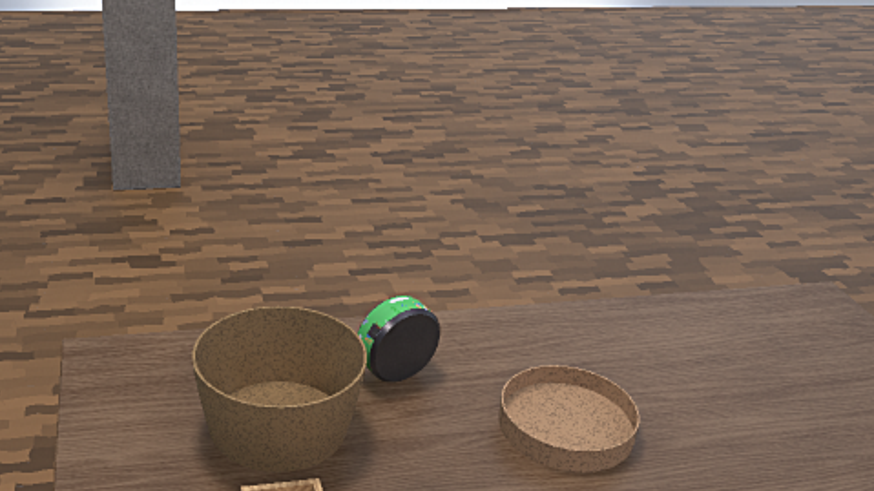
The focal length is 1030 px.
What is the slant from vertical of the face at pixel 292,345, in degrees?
10 deg

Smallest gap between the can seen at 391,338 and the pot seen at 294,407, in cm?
2.8 centimeters

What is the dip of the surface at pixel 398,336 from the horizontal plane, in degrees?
90 deg

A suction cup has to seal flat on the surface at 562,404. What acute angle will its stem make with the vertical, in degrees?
0 deg

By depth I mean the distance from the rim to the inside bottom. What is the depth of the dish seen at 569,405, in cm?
2.0 centimeters

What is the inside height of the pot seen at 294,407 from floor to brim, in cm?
7.9 centimeters

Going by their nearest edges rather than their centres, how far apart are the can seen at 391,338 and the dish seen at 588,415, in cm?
8.0 centimeters

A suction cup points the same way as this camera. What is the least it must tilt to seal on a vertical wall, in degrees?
29 deg

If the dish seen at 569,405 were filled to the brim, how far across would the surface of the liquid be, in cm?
12.7 centimeters

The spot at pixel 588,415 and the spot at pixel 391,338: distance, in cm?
20.7 centimeters

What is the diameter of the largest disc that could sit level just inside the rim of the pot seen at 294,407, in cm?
15.3 centimeters

